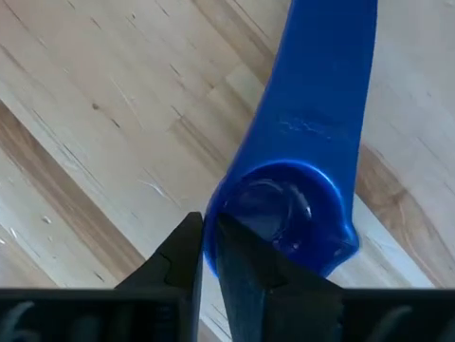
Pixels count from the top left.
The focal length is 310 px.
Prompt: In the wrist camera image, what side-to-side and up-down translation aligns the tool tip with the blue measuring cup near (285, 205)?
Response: Right: 27 mm; up: 7 mm

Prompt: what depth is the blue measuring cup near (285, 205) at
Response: About 111 mm

